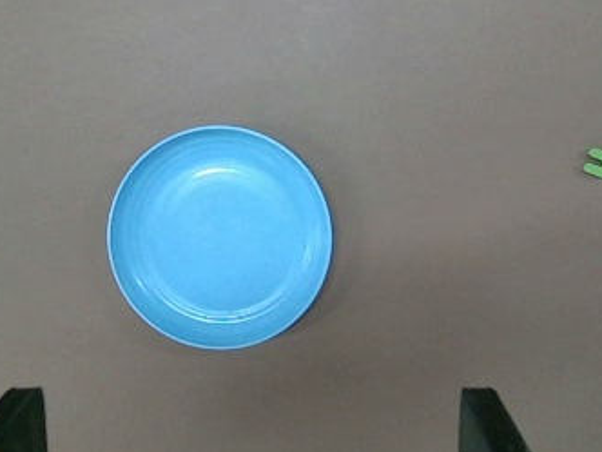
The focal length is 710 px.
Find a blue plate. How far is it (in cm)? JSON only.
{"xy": [218, 218], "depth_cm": 63.2}
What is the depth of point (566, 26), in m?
0.629
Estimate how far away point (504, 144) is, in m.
0.633
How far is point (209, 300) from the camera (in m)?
0.633
